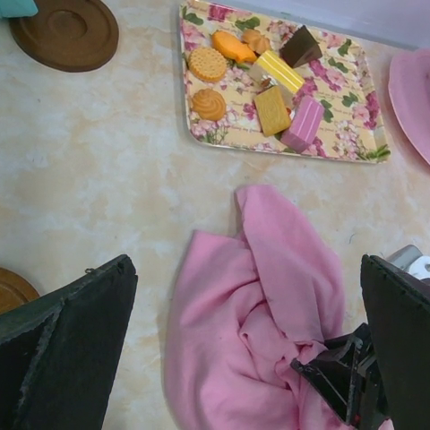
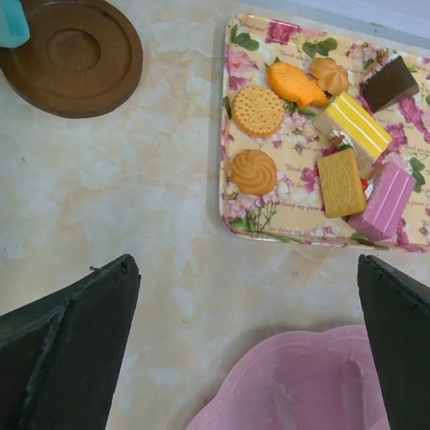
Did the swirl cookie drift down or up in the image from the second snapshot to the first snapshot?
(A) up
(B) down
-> A
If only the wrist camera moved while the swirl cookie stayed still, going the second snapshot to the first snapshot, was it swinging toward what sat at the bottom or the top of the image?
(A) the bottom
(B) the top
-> A
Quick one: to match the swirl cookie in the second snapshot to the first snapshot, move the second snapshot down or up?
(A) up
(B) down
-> A
